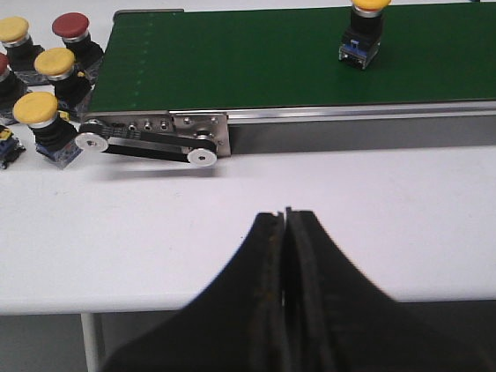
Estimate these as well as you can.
Is it false that the red button at pixel (71,24) sits left of the photo's centre? Return JSON.
=> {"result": "no"}
Does dragging the red button at pixel (71,24) rightward take it away from the middle of the image? Return JSON.
=> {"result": "no"}
